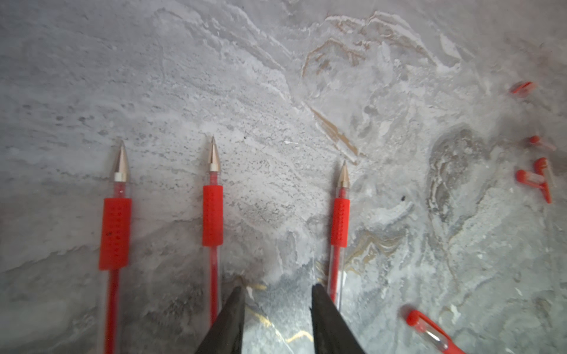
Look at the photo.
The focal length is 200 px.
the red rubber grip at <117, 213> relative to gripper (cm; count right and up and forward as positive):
(-7.2, 3.6, 1.1)
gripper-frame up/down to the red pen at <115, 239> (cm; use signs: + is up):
2.7
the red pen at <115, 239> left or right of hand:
left
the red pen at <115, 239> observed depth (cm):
8.7
